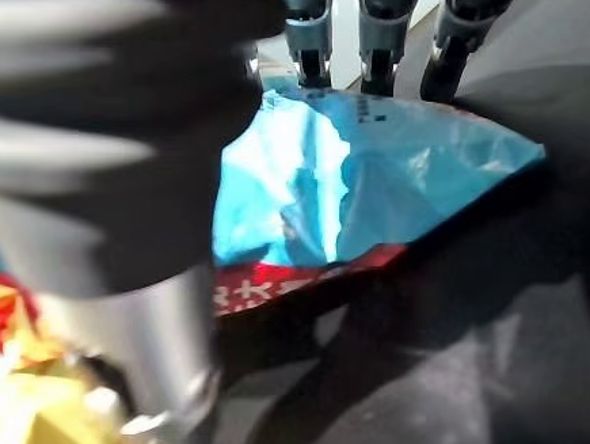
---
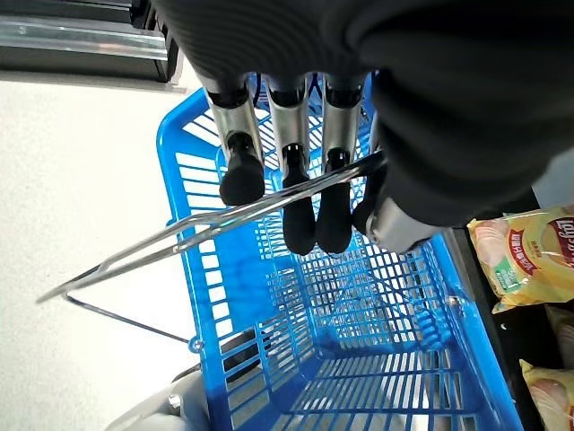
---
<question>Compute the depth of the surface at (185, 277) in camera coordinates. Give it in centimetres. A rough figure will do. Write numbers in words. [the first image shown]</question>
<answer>seven centimetres</answer>
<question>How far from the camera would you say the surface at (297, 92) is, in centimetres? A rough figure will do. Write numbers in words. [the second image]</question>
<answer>eleven centimetres</answer>
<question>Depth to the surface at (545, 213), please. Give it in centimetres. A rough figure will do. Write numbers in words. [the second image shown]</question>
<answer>forty-two centimetres</answer>
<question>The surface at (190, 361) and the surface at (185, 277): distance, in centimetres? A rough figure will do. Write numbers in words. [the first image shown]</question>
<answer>two centimetres</answer>
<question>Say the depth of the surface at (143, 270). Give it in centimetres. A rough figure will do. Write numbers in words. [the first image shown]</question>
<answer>seven centimetres</answer>
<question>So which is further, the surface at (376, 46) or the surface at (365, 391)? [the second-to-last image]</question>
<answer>the surface at (376, 46)</answer>
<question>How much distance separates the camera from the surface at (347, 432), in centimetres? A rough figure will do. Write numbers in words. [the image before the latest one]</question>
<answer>twelve centimetres</answer>
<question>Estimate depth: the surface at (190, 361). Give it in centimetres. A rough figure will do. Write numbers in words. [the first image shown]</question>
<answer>eight centimetres</answer>
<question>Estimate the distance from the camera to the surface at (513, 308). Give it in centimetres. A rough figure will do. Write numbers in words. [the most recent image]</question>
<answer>forty-nine centimetres</answer>
